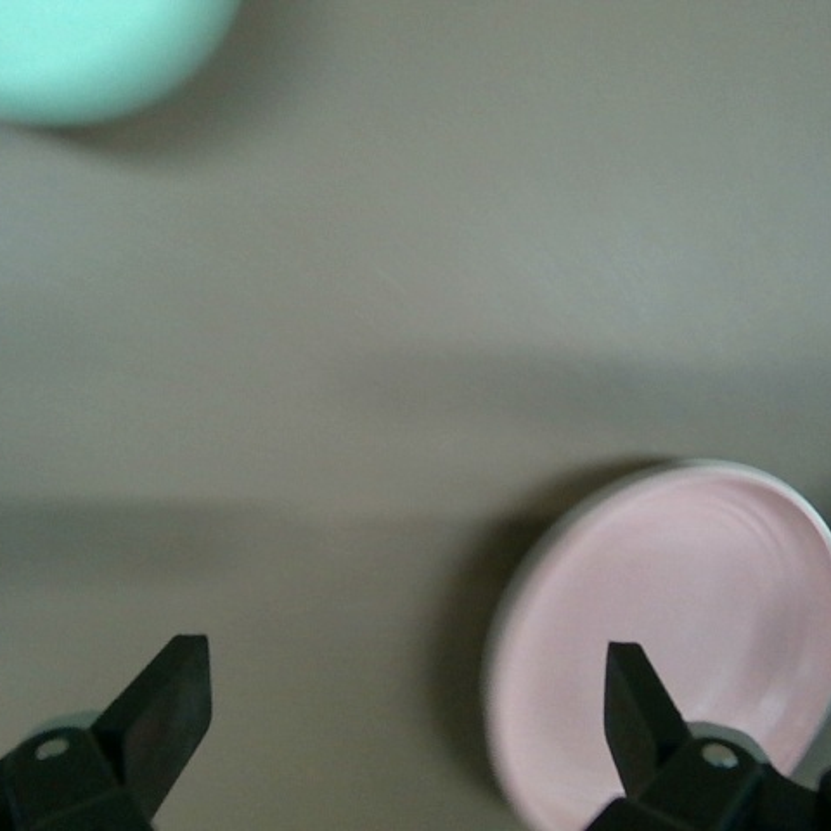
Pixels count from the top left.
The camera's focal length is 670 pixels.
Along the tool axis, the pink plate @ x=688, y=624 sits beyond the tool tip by 16.2 centimeters.
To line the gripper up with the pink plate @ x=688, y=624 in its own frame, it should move 12.7 centimeters right and 5.1 centimeters down.
